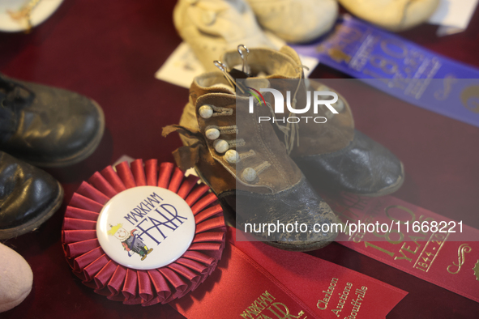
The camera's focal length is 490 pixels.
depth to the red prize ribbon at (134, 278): 26 centimetres.
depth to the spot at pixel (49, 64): 38 centimetres.
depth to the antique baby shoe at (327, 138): 29 centimetres.
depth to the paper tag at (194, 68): 38 centimetres.
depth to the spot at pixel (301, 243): 27 centimetres.
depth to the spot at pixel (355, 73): 37 centimetres.
